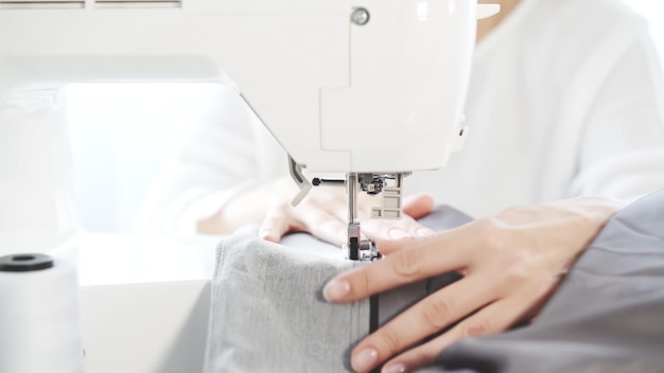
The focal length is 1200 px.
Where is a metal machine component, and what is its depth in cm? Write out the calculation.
Location: (353, 226)
Endpoints: (349, 173), (362, 260)
Size in the image = sqrt((362 - 349)^2 + (260 - 173)^2) = 88 px
Real size: about 4.5 cm
Distance = focal length * real size / size in the image = 1200 * 4.5 / 88 = 61.4 cm
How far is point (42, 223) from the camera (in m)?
0.64
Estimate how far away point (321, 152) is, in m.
0.58
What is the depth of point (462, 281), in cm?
56.7
